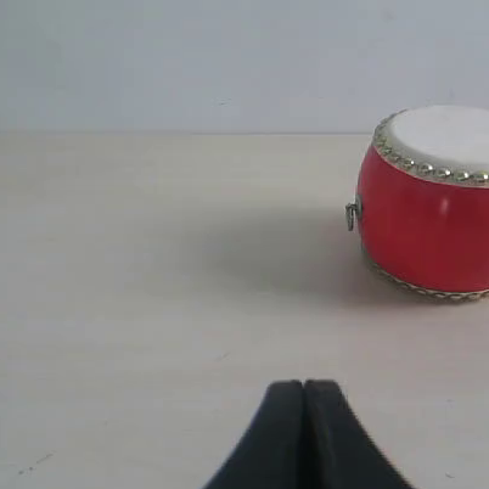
the red drum side relative to gripper (left/right) - Right.
end effector to the red drum axial - 10in.
